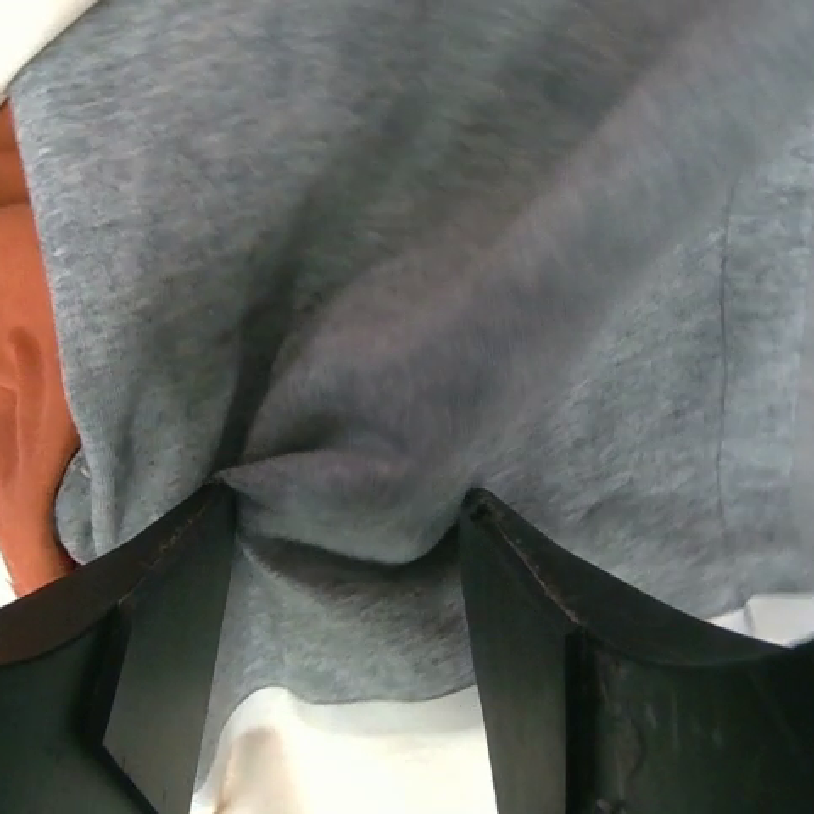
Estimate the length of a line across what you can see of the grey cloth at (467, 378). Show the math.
Real size ≈ 13.7 cm
Endpoints: (65, 378), (794, 378)
Size in pixels = 794 - 65 = 729 px
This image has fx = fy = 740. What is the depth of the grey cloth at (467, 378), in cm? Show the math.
Depth = focal length · real size / size in pixels = 740 · 13.7 / 729 = 13.9 cm
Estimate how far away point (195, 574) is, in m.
0.12
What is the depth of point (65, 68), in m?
0.14
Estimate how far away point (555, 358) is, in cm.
13.5
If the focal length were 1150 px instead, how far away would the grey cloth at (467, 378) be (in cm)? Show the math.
Depth = focal length · real size / size in pixels = 1150 · 13.7 / 729 = 21.6 cm
